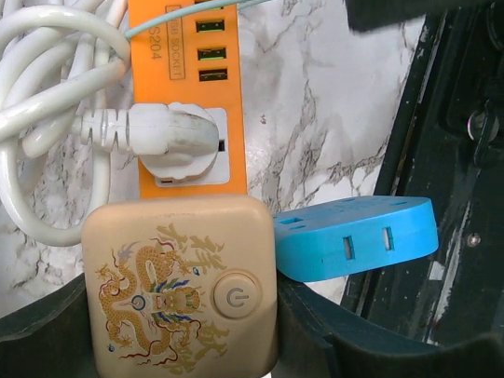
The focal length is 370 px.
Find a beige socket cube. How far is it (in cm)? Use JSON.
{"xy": [180, 287], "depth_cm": 10.3}
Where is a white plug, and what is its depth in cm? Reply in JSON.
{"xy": [178, 139], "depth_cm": 13.5}
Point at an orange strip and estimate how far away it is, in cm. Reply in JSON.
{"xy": [186, 53], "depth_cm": 16.0}
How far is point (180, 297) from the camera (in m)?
0.104
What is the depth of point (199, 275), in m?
0.103
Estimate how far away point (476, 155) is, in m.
0.310
